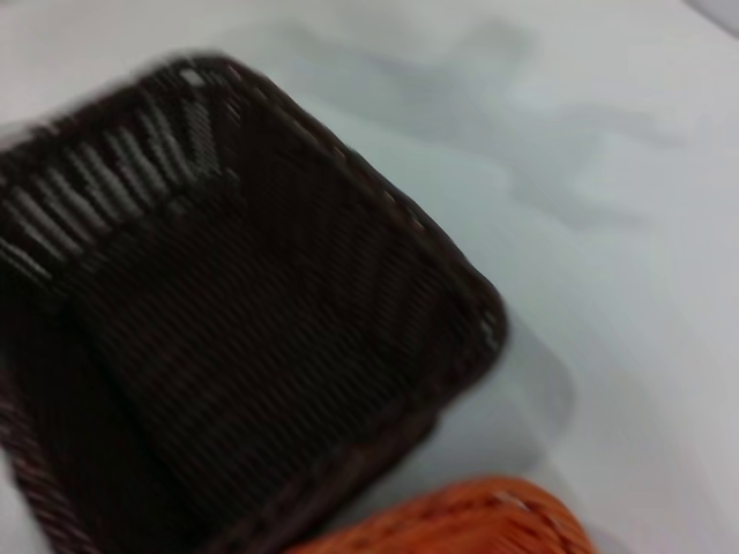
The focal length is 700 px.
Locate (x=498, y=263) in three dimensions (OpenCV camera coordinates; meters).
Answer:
(0.085, -0.010, 0.489)

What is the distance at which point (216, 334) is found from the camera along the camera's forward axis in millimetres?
478

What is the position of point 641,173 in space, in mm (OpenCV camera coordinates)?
(192, -76, 512)

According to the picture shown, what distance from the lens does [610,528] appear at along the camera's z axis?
1.288 feet

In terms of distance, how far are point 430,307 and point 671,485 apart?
0.563 ft

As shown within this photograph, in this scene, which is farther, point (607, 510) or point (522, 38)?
point (522, 38)

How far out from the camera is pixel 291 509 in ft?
1.01

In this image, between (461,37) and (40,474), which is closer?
(40,474)

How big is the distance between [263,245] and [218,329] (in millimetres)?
74

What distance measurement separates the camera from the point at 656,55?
0.57 metres

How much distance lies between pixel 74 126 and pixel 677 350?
403 millimetres

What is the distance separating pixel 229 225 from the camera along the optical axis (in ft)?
1.73

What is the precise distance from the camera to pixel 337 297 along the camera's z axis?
1.545 feet

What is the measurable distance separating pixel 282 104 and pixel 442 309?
16.2cm

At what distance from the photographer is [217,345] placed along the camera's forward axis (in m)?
0.47

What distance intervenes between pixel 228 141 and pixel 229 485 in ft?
0.77

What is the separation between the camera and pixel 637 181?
508 mm

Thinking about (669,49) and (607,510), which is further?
(669,49)

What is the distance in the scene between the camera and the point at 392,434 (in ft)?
1.04

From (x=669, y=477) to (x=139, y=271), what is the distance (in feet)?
1.25

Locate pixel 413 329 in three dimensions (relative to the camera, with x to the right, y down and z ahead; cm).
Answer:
(2.2, 3.0, 41.3)
